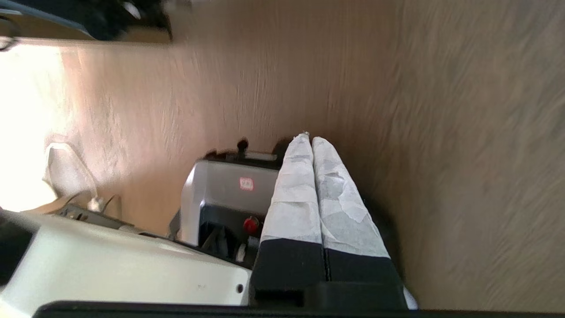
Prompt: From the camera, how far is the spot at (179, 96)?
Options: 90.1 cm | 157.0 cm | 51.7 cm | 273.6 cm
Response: 90.1 cm

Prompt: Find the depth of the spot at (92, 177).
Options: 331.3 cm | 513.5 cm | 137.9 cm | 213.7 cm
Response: 137.9 cm

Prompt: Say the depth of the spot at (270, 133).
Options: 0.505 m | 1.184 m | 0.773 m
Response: 0.773 m

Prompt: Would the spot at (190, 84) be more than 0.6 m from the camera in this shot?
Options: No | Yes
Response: Yes

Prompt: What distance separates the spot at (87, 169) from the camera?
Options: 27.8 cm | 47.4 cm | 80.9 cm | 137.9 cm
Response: 137.9 cm

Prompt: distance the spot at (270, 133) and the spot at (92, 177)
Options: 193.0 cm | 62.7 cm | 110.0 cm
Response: 110.0 cm

